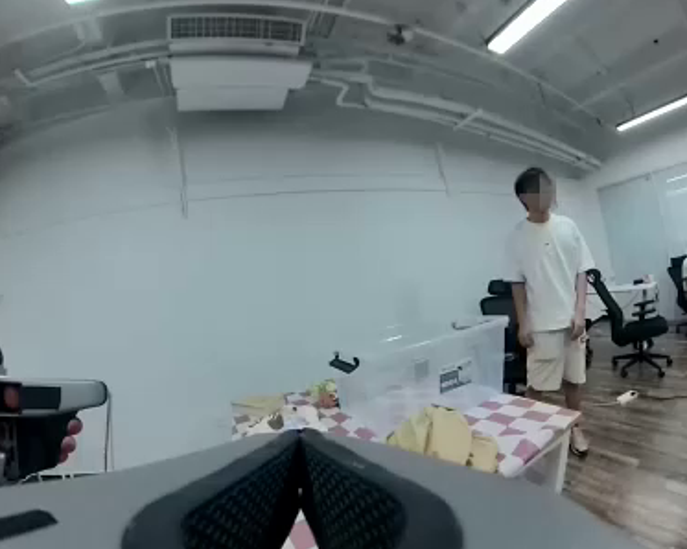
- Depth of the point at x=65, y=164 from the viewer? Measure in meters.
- I'd say 1.532 meters.
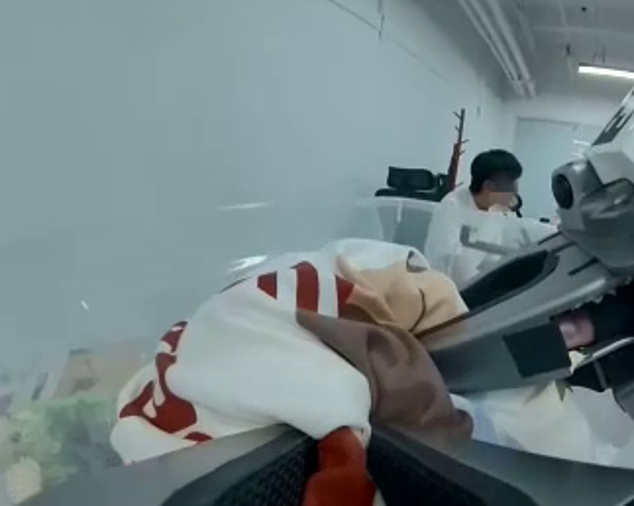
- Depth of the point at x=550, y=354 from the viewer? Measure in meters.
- I'd say 0.098 meters.
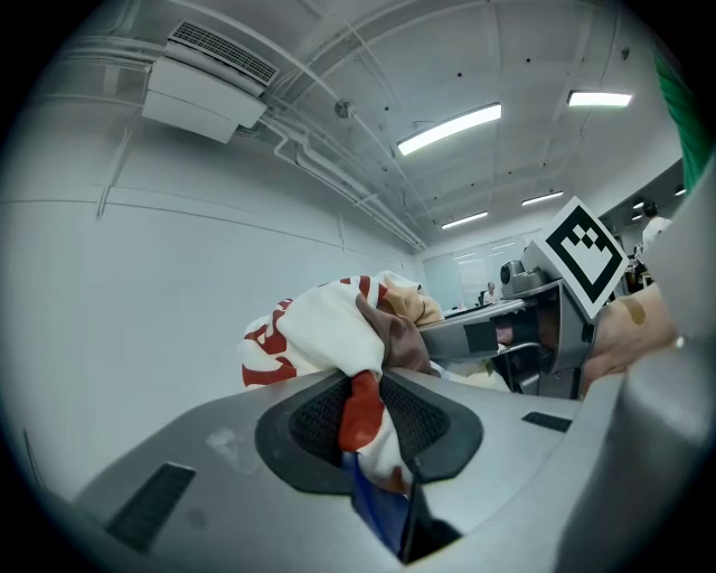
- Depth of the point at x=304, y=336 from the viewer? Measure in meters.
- I'd say 0.105 meters.
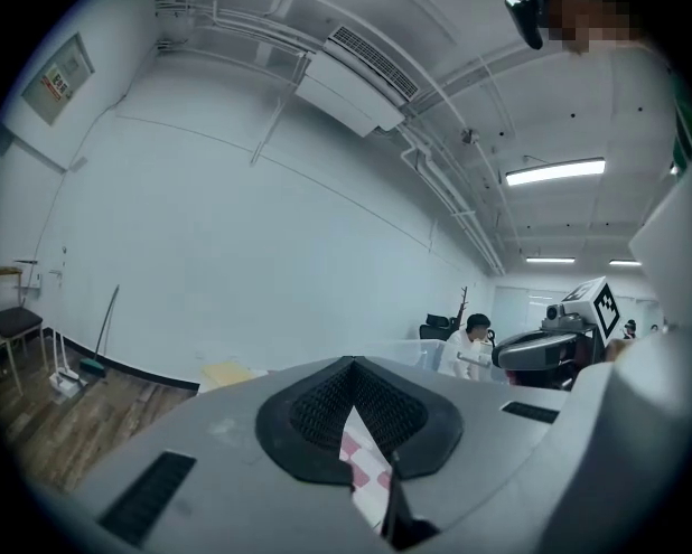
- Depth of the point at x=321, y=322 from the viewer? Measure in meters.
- I'd say 1.610 meters.
